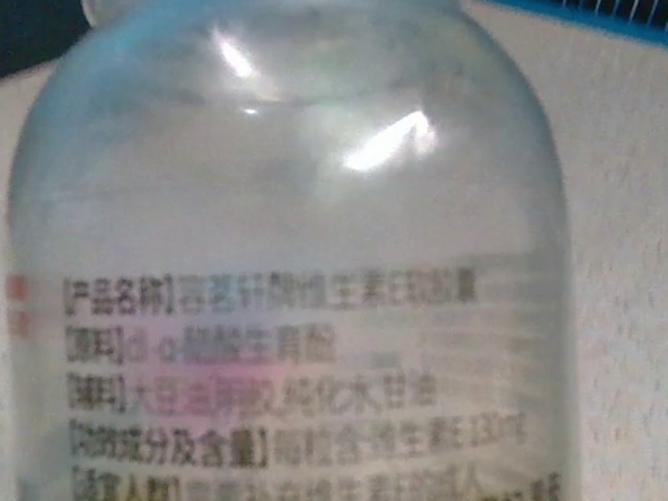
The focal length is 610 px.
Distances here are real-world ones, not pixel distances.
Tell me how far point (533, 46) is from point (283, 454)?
24.26 inches

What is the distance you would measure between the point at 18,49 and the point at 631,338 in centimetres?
52.8

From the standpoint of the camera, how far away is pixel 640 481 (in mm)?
242

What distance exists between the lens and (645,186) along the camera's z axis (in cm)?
40.9

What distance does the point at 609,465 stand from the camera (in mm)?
248

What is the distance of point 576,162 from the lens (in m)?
0.43

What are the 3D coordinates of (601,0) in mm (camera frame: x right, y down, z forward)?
(279, -260, 669)

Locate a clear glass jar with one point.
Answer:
[294, 330]

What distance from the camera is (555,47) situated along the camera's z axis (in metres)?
0.59

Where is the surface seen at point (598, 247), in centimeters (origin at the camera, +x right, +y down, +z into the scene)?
(15.2, -0.1, 35.9)

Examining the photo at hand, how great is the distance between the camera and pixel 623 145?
0.45 meters

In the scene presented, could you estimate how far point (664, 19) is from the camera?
63.8 cm

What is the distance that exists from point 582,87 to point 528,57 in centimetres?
6.9

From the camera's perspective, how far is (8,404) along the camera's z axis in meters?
0.27
